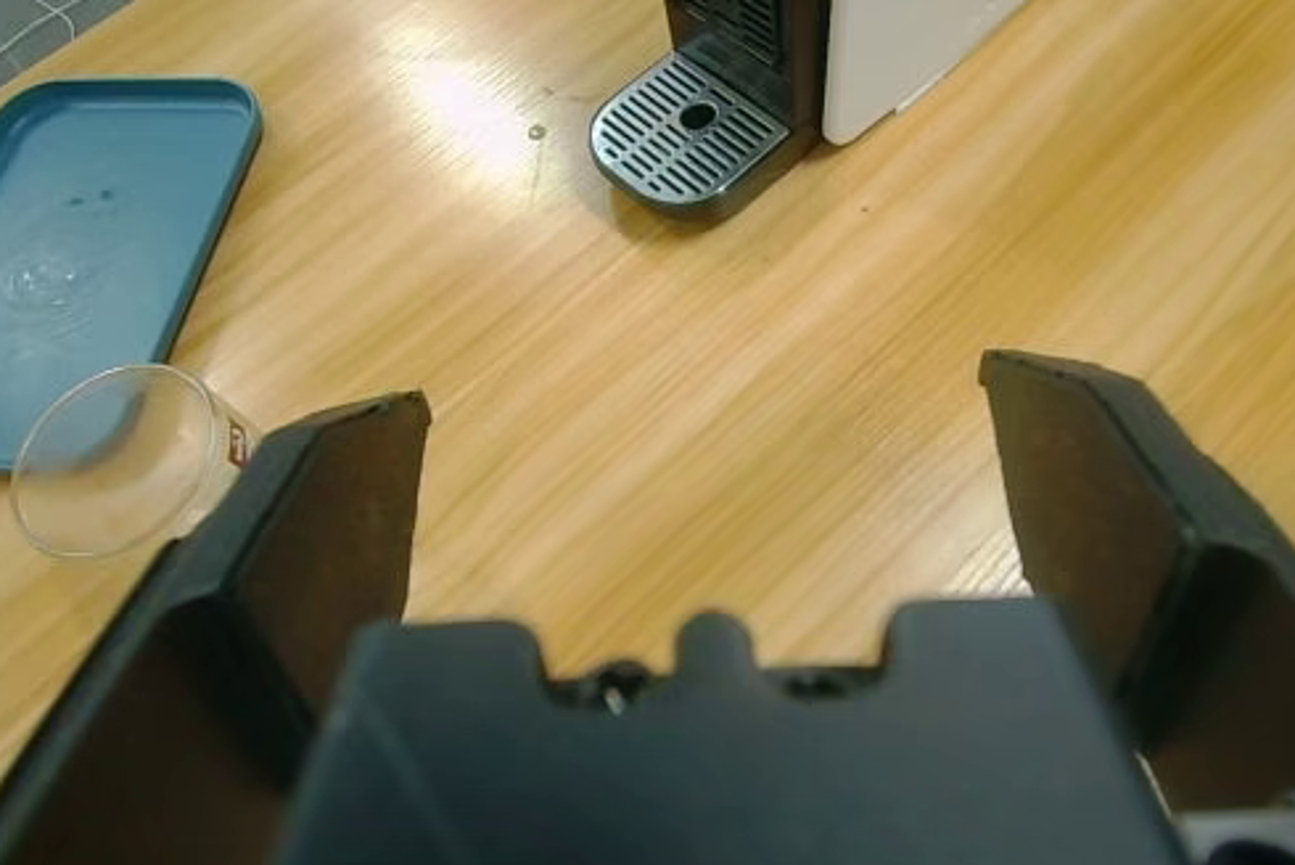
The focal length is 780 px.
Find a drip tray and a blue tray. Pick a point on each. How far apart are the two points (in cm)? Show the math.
Drip tray: pixel (680, 138), depth ≈ 38.3 cm
Blue tray: pixel (54, 271), depth ≈ 40.6 cm
Gap across the image ≈ 33.3 cm
Depth gap = 40.6 - 38.3 = 2.3 cm
Straight-line distance = √(gap across the image² + depth gap²) = √(33.3² + 2.3²) = 33.4 cm
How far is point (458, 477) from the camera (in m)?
0.34
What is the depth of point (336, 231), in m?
0.41
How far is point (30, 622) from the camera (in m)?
0.33
